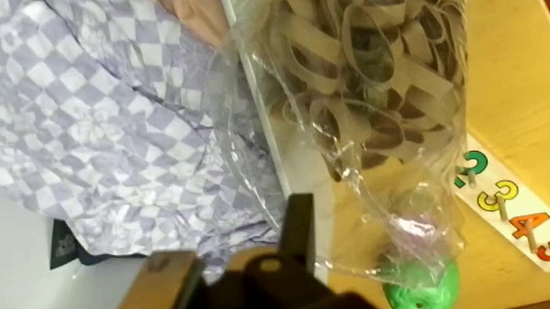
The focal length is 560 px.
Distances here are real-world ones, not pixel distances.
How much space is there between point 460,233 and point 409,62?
28.0cm

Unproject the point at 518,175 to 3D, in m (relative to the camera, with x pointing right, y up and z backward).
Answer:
(0.235, -0.020, -0.516)

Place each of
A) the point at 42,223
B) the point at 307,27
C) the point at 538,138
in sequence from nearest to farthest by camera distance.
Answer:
1. the point at 307,27
2. the point at 538,138
3. the point at 42,223

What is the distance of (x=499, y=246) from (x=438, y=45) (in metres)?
0.307

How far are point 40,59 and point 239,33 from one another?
0.500ft

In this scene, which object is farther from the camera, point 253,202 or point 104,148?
point 253,202

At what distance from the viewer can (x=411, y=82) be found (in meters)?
0.330

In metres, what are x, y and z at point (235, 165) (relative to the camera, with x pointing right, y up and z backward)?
(-0.030, -0.009, -0.455)

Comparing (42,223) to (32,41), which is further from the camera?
(42,223)

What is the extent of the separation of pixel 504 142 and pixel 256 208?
23.8 cm

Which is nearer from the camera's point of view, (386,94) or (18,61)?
(386,94)

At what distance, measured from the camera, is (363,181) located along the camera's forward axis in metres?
0.352

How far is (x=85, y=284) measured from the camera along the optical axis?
1.939 feet

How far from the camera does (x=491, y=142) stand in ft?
1.656

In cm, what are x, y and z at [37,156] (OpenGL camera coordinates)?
(-17.5, -0.1, -44.7)

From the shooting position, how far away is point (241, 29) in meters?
0.335

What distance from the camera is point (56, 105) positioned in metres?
0.411

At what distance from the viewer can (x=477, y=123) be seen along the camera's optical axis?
1.637 feet

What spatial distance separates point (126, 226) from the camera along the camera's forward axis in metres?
0.494

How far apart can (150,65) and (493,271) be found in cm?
41.8

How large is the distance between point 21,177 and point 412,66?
0.317 m

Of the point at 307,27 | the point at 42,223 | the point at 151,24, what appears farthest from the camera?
the point at 42,223

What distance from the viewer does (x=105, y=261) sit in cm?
61.4
